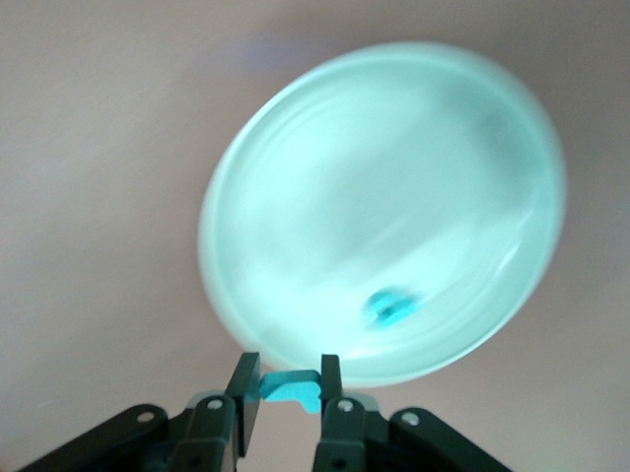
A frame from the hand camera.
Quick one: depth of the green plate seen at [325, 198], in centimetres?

The green plate seen at [325, 198] sits about 22.0 cm away.

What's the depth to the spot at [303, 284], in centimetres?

About 24.0 cm from the camera.

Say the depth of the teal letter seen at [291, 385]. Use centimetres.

15.0 cm or so.

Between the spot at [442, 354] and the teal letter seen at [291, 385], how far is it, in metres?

About 0.141 m apart.

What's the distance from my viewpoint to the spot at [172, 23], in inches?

7.1 in, roughly.

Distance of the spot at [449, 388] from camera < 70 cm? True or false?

true

